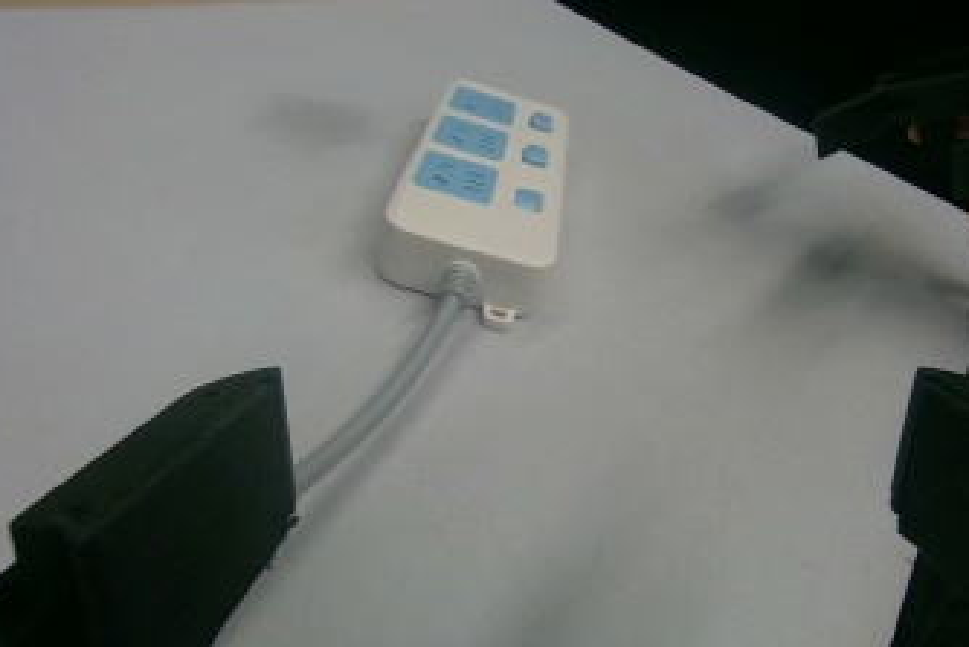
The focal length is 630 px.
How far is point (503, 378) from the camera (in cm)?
23.6
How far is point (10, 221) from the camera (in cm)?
22.6
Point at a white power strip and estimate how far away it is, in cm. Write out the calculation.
Pixel: (477, 204)
Opposite edges: (408, 166), (559, 233)
Size in the image = √((559 − 408)² + (233 − 166)²) = 165 px
Physical size ≈ 7.3 cm
Depth = focal length × physical size ÷ size in the image = 630 × 7.3 ÷ 165 = 27.9 cm
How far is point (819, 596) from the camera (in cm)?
20.4
